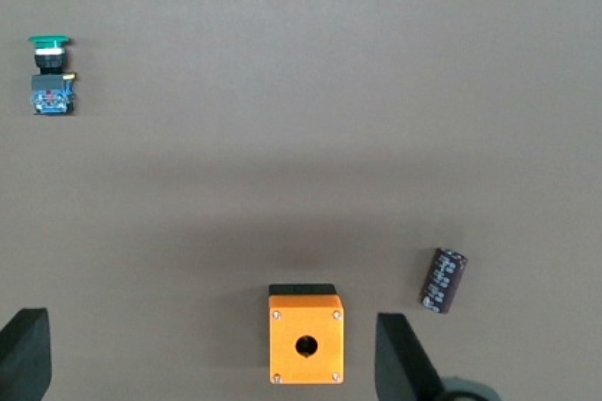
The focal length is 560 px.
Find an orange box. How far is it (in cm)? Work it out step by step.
Pixel: (306, 312)
Endpoints: (306, 285), (306, 383)
Size in pixels = 383 − 285 = 98 px
True size ≈ 9.5 cm
Depth = focal length × true size ÷ size in pixels = 560 × 9.5 ÷ 98 = 54.3 cm
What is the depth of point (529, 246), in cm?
59.2
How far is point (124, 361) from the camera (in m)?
0.61
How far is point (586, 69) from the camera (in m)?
0.57
